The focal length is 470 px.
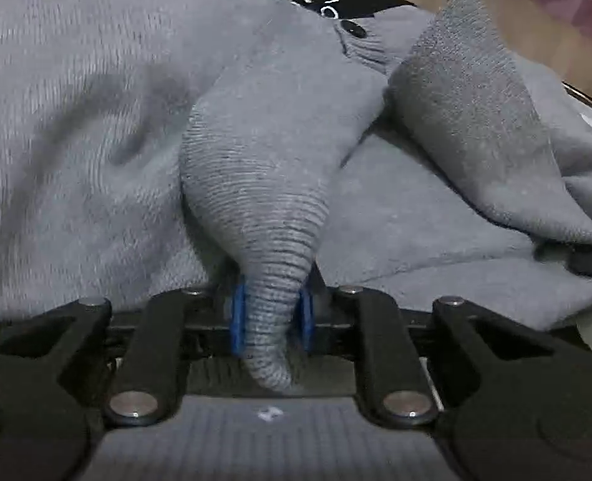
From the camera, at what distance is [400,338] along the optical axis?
3.45 inches

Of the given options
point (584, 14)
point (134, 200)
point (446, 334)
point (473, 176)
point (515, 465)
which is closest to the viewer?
point (515, 465)

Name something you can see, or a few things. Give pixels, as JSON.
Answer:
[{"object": "grey knitted sweater", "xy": [13, 125]}]

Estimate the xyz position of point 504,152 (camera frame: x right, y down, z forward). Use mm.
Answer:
(105, -40, 215)

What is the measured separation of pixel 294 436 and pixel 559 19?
1.857 ft

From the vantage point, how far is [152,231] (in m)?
0.148

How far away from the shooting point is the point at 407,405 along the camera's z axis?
67 mm

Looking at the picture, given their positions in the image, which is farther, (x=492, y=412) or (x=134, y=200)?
(x=134, y=200)

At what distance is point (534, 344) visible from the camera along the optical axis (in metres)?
0.082

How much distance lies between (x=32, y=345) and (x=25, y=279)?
0.185ft

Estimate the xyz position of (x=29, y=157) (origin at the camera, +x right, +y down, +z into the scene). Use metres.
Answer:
(-0.084, -0.024, 0.129)

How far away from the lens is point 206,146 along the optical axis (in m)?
0.154

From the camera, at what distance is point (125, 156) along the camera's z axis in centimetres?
15.1

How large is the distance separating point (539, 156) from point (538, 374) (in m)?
0.185

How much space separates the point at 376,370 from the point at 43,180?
117 millimetres

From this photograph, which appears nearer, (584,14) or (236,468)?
(236,468)

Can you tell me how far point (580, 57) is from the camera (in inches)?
19.00

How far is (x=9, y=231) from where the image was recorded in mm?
123
